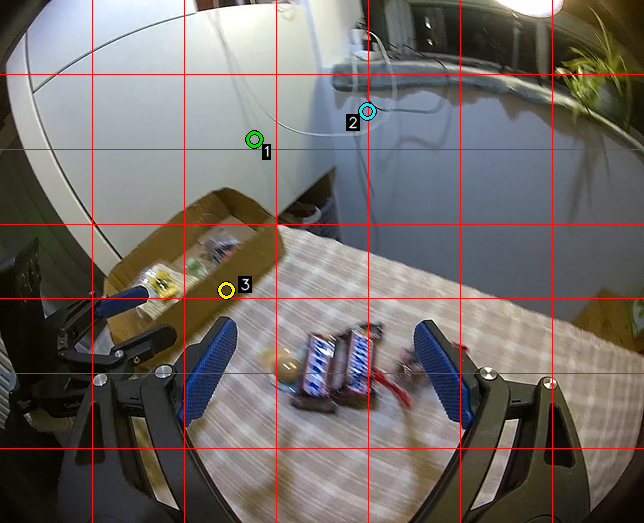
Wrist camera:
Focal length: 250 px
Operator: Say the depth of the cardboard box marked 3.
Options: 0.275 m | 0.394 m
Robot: 0.275 m
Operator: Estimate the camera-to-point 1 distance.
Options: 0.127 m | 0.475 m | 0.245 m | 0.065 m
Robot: 0.475 m
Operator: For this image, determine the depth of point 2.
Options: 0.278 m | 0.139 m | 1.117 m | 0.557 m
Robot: 0.557 m
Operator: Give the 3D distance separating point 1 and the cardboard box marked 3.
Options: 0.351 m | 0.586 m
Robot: 0.351 m
